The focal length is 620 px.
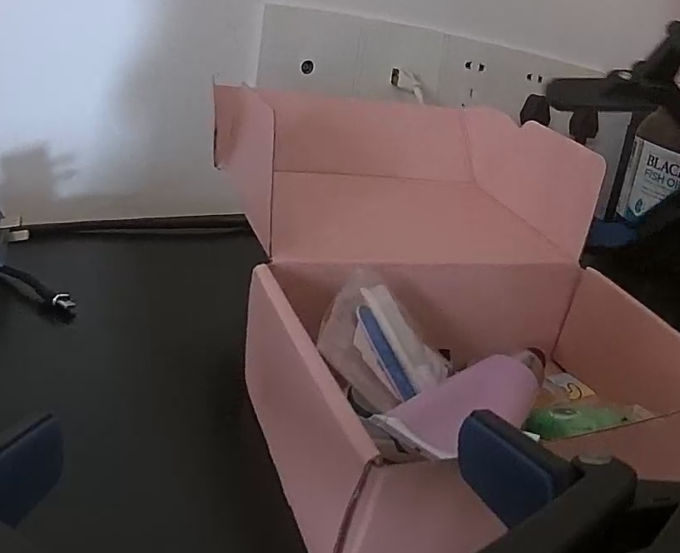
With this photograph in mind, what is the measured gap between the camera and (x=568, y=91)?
262mm

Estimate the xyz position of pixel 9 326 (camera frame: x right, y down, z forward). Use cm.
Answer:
(-15.7, 2.4, 26.7)

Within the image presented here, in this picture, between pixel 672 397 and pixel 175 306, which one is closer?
pixel 672 397

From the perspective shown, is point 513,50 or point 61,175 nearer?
point 61,175

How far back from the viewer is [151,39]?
394mm

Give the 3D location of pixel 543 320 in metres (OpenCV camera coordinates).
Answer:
(0.106, 0.022, 0.310)

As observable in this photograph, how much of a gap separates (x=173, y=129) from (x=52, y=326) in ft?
0.664

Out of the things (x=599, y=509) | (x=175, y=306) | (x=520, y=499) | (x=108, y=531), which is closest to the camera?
(x=599, y=509)

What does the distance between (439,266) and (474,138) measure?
159 mm

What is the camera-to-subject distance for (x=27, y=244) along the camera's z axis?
35.1 cm

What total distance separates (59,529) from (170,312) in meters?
0.153

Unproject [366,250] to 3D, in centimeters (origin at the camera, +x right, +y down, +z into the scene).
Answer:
(1.2, -1.1, 26.8)

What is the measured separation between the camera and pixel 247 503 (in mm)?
202

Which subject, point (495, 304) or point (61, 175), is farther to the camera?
point (61, 175)

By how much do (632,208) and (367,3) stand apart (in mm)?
296

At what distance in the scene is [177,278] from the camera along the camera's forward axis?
347 millimetres

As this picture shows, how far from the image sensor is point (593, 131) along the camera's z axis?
0.633 m

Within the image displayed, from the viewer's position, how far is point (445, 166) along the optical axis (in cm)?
39.4

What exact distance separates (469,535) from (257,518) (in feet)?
0.232

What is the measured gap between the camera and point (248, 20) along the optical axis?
16.67 inches

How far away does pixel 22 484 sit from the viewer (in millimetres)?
104

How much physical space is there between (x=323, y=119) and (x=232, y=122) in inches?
3.35

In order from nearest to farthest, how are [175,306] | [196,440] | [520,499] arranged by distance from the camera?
[520,499] → [196,440] → [175,306]
